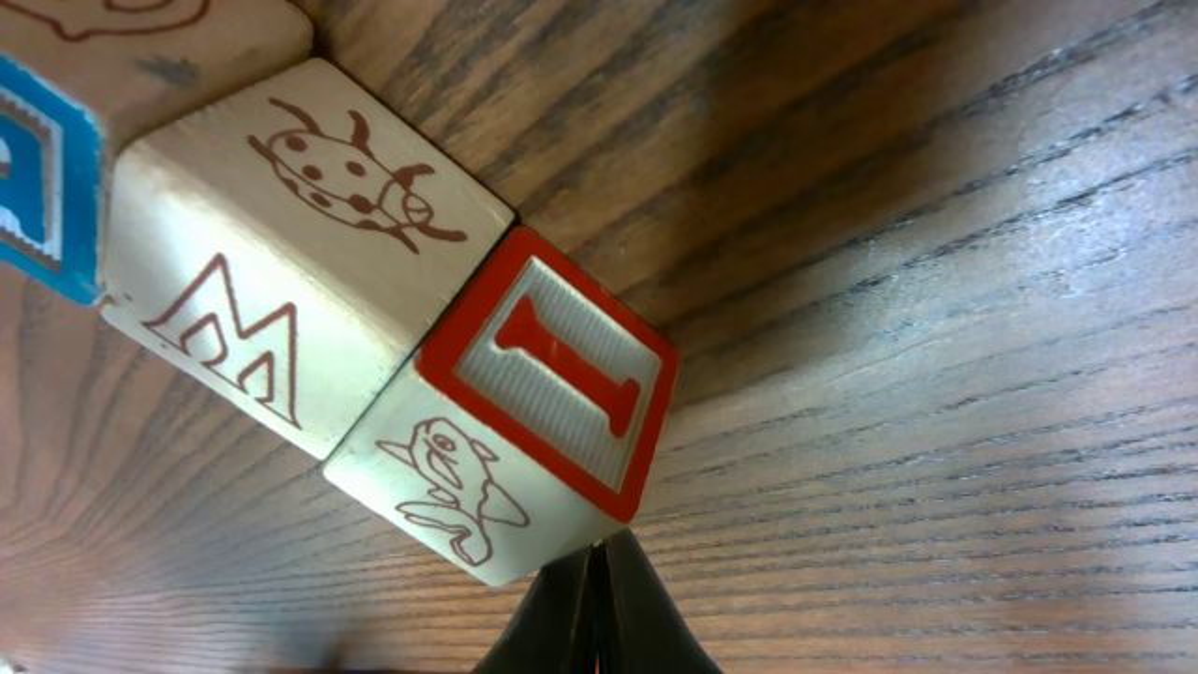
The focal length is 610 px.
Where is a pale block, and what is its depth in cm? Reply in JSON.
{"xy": [306, 233], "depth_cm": 5.8}
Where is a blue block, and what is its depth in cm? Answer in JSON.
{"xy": [51, 171], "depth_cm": 5.3}
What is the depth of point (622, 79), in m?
0.066
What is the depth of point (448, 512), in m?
0.073
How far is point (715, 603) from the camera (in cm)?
12.8
